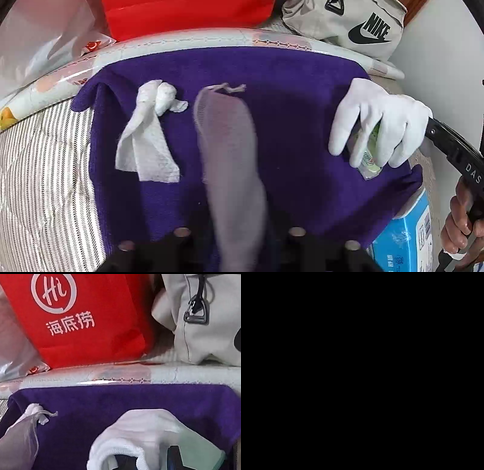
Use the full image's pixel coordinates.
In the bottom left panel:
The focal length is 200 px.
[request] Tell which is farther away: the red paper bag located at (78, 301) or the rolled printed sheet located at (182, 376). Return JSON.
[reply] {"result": "red paper bag"}
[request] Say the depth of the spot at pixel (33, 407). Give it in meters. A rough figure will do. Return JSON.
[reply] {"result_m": 0.30}
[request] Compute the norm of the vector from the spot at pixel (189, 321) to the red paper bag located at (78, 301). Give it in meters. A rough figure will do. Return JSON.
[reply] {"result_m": 0.16}
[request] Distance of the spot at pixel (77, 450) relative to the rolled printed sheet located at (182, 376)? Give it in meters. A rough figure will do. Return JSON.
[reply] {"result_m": 0.16}
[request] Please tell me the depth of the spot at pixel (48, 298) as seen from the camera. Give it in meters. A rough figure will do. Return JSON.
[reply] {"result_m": 0.30}
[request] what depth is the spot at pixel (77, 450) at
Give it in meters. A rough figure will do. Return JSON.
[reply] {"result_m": 0.24}
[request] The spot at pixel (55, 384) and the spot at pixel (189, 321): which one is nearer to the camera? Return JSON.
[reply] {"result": "spot at pixel (189, 321)"}
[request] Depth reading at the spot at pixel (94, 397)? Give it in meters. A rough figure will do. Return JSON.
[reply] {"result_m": 0.27}
